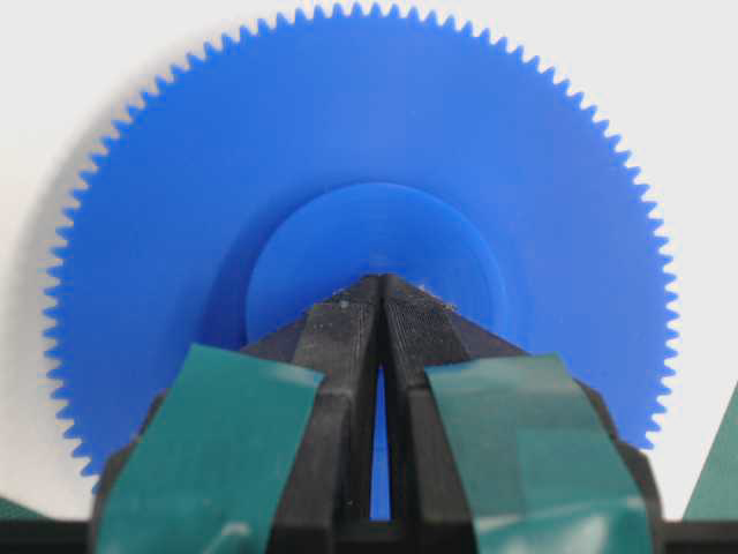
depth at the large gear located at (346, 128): 6.4 in
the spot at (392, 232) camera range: 6.4 in
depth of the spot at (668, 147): 7.7 in
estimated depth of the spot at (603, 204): 6.7 in
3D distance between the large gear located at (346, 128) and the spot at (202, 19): 2.0 in
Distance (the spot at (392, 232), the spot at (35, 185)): 3.5 in
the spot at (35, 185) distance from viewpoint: 7.0 in
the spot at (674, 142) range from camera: 7.7 in
